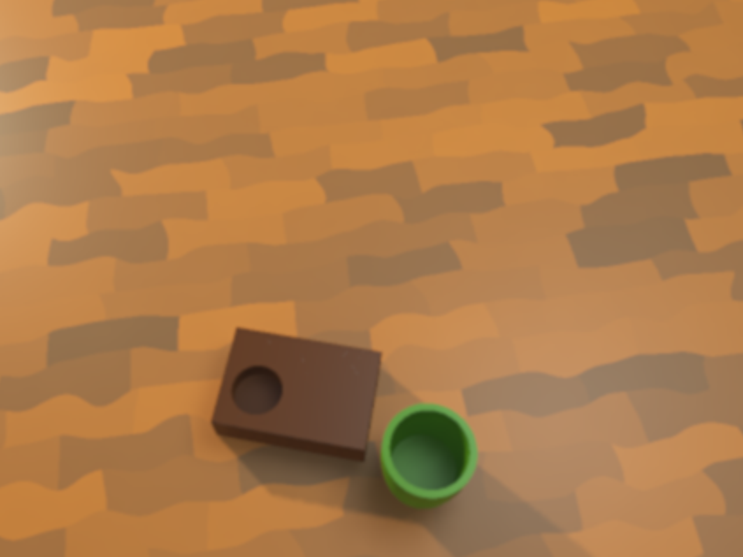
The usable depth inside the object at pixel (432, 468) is 4cm.
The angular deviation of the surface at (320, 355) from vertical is 90°.
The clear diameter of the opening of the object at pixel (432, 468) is 4cm.
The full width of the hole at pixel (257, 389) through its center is 3cm.
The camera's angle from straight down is 28°.
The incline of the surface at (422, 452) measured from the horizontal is 0°.
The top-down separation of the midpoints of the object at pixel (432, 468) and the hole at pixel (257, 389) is 10cm.
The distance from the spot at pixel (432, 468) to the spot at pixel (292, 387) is 9cm.
